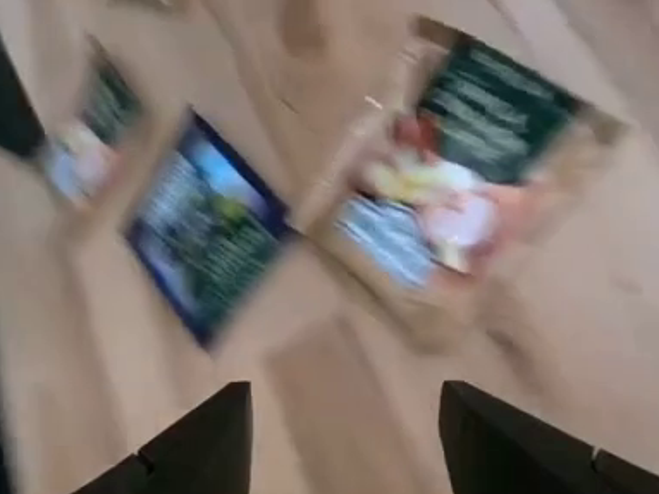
Question: To center the beige sachet at pixel <465, 142> on the gripper's axis, what sideways and vertical motion is required in cm?
Answer: Shift 3.4 cm to the right and 4.4 cm up.

Question: What planar move lines the claw up with the navy sachet at pixel <209, 222>, no forward motion in cm?
Answer: 4.6 cm to the left and 1.0 cm up to line up with the navy sachet at pixel <209, 222>.

Question: How far does the TCP still need to travel forward to reach the level of the navy sachet at pixel <209, 222> in cm?
Answer: 11.4 cm from the fingertips.

Question: Where along the depth axis is the beige sachet at pixel <465, 142>, counting from the camera in cm?
Answer: Roughly 15.5 cm.

